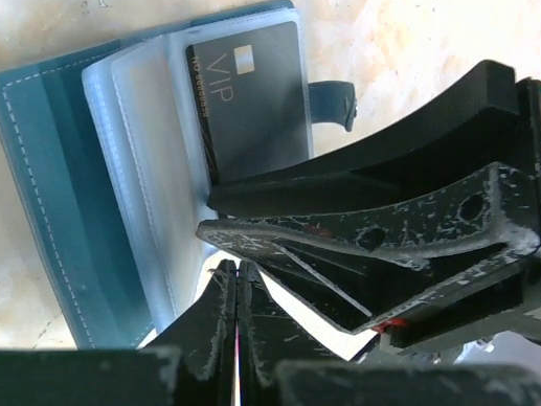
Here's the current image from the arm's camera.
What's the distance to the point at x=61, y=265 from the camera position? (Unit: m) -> 0.134 m.
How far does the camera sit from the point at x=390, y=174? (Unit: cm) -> That's 15.9 cm.
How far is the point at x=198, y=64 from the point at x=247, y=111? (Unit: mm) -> Around 30 mm.
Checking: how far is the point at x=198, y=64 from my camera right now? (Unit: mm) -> I'd say 182 mm.
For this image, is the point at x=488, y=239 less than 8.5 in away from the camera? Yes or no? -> yes
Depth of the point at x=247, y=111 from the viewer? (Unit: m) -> Looks like 0.200 m.
